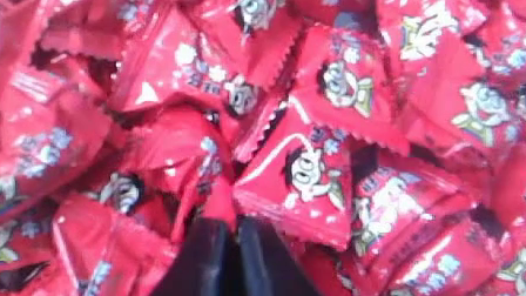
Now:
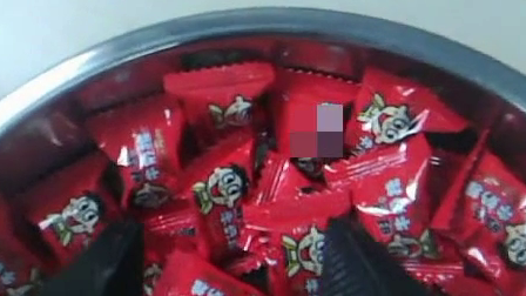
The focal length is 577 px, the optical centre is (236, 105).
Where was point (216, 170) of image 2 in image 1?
out of view
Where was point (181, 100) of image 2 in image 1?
out of view
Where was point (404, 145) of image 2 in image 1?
out of view
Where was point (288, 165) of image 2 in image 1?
out of view
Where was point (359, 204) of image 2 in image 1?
out of view
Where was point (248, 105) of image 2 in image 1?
out of view
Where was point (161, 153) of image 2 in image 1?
out of view
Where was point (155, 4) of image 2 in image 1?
out of view
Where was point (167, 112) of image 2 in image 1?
out of view
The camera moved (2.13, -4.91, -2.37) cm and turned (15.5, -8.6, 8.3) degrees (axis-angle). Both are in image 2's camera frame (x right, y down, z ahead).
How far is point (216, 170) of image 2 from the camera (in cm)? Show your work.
In image 1: out of view, so can't triangulate
Depth by eye ~ 16.3 cm
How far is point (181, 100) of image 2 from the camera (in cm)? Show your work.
In image 1: out of view, so can't triangulate
Depth by eye ~ 16.1 cm
